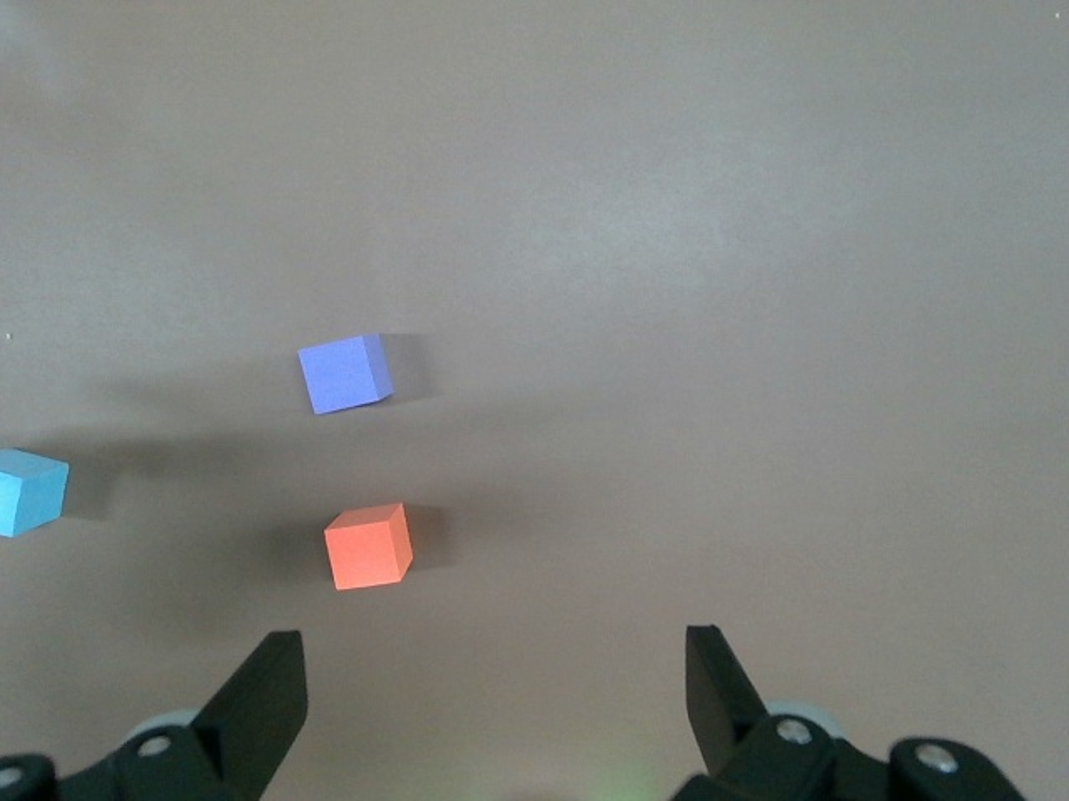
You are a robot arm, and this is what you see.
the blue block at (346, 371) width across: 7 cm
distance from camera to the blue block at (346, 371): 57 cm
